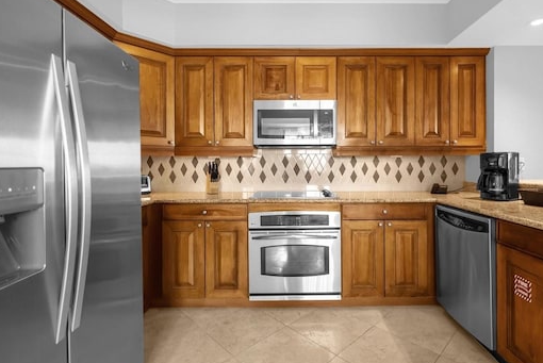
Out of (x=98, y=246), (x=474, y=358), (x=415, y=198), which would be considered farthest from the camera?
(x=415, y=198)

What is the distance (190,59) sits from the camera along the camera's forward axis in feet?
9.22

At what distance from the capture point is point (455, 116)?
270 centimetres

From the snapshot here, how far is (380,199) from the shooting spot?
249 centimetres

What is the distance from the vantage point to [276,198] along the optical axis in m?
2.59

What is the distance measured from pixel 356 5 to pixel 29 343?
304 cm

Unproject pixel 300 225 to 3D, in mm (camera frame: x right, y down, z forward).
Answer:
(254, 360, 2549)

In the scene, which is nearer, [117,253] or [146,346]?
[117,253]

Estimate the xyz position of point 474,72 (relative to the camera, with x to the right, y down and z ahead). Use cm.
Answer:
(192, -103, 267)

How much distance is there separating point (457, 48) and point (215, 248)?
112 inches

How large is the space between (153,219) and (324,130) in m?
1.66

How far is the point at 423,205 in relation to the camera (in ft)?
8.17

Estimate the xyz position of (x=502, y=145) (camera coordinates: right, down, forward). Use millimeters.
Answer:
(2132, -336, 2629)

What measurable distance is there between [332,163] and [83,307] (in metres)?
2.42

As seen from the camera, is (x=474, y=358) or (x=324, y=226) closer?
(x=474, y=358)

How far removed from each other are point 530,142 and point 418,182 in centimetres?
104

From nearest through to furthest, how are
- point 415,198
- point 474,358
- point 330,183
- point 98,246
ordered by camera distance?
point 98,246
point 474,358
point 415,198
point 330,183

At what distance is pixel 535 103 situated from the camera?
259 centimetres

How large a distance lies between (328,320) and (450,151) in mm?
1897

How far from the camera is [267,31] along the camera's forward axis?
2.69 meters

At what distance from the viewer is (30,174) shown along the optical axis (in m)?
0.96

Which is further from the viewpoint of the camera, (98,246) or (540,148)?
(540,148)

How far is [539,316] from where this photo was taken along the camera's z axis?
148 centimetres
